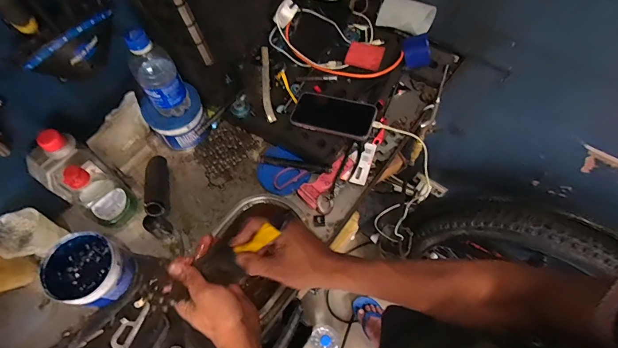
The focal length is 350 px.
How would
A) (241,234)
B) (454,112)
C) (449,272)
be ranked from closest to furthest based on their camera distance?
(449,272) → (241,234) → (454,112)

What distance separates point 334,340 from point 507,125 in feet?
2.997

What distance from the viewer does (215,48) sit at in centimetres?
66.4

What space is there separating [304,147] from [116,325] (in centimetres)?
42.5

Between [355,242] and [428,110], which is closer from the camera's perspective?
[428,110]

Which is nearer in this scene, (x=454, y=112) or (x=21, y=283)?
(x=21, y=283)

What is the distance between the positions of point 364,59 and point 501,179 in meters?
0.585

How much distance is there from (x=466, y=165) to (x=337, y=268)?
30.25 inches

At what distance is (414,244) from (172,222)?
793mm

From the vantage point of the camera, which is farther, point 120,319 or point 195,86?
point 195,86

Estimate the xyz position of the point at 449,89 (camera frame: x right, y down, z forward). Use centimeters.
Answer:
(37.0, -22.3, 91.2)

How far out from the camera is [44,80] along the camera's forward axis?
0.474m

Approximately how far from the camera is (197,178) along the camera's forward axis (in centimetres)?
67.1

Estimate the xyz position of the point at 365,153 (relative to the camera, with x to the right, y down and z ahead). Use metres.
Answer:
(0.108, -0.040, 0.665)

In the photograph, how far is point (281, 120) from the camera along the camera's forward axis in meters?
0.663

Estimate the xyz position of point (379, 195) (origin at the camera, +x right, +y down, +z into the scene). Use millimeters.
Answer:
(245, 75, 1203)

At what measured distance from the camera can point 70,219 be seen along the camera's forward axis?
618 millimetres

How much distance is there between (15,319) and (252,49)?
645mm

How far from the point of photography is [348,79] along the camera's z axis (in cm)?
70.7

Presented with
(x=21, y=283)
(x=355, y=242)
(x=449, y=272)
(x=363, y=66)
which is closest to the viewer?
(x=449, y=272)

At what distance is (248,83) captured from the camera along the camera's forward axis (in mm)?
685

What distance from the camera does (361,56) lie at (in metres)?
0.698

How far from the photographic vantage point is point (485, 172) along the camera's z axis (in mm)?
1009
